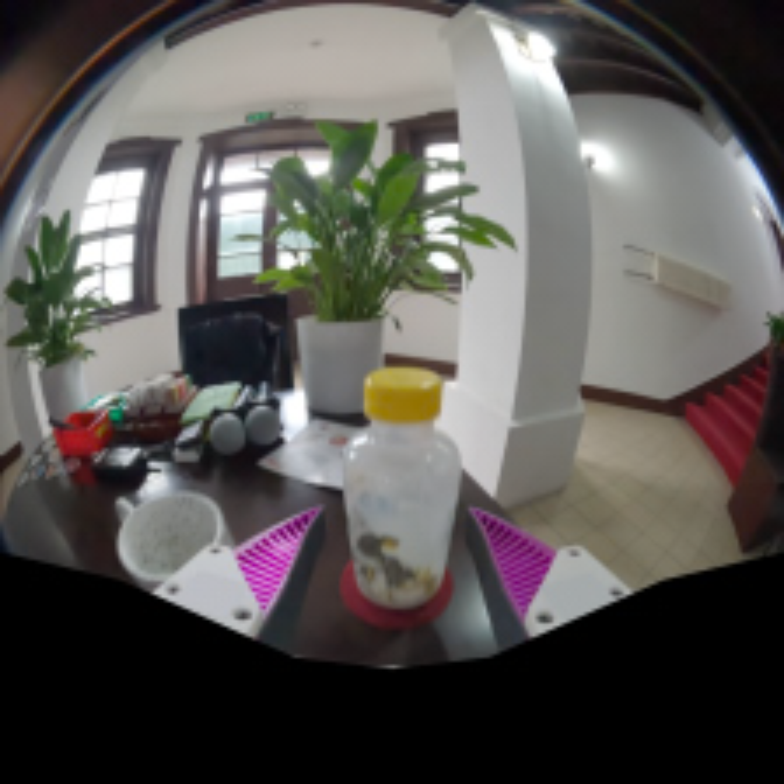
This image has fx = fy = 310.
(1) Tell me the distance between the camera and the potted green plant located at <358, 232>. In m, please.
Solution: 0.471
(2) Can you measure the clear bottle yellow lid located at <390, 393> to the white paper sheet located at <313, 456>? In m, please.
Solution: 0.283
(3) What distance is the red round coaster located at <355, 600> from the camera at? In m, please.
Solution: 0.189
